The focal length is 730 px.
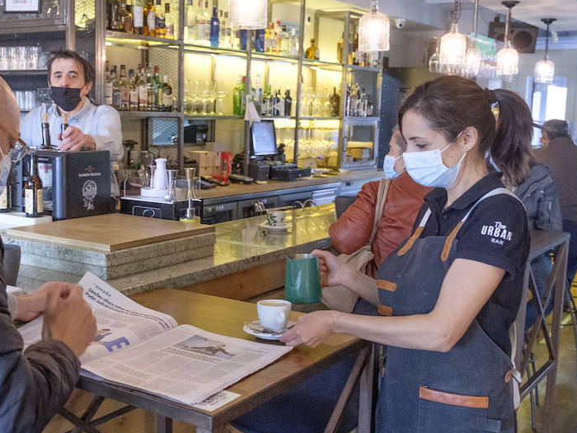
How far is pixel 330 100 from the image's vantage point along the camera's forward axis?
7.99 metres

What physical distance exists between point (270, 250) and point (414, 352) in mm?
1181

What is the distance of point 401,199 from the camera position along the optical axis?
2.98m

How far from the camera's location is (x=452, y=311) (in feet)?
5.40

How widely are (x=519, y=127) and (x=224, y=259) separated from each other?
4.78 feet

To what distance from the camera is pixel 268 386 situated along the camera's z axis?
1.47 meters

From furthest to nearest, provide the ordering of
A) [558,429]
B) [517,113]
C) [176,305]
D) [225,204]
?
[225,204] → [558,429] → [517,113] → [176,305]

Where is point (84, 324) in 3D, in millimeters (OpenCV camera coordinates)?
(-423, 224, 1480)

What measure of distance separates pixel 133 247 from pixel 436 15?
7.51 metres

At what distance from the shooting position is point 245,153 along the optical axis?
660 cm

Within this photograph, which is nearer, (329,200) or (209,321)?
(209,321)

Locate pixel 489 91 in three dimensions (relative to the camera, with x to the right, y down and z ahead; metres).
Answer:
(0.55, -0.34, 2.05)

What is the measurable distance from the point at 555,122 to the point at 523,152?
2.84 meters

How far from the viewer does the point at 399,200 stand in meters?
2.98

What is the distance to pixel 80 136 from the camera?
3371mm

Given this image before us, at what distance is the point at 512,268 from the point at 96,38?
3.81 m

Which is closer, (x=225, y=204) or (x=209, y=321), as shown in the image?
(x=209, y=321)

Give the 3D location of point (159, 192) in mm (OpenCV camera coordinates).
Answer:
(-541, -102, 3015)

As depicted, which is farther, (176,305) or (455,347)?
(176,305)

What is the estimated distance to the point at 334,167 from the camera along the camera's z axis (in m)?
8.04

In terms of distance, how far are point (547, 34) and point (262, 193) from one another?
4523 millimetres

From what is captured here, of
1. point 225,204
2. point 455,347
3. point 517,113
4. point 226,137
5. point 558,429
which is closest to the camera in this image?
point 455,347

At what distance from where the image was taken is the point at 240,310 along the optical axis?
2063mm
